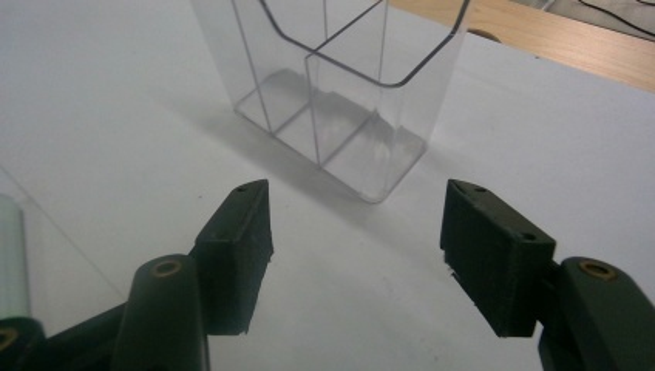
how far away is the spot at pixel (288, 195) from the camera in this shot
(Unit: cm) Number only.
=> 19.8
Which is further into the scene, the organiser at (340, 85) or the spot at pixel (458, 317)?
=> spot at pixel (458, 317)
Which one's nearer, the spot at pixel (343, 246) or the spot at pixel (552, 70)?
=> spot at pixel (343, 246)
Any idea how far the spot at pixel (288, 195) is from the organiser at (340, 85)? (Unit: cm) Number only.
=> 8.3
depth from camera for the spot at pixel (96, 226)
(Unit: cm) Number only.
=> 19.3
Tell me how far it is between the spot at pixel (458, 317) and the spot at pixel (96, 226). (Unit: cm) Number only.
=> 20.2
camera to the spot at pixel (107, 303) distance pls
(Unit: cm) Number only.
=> 16.9
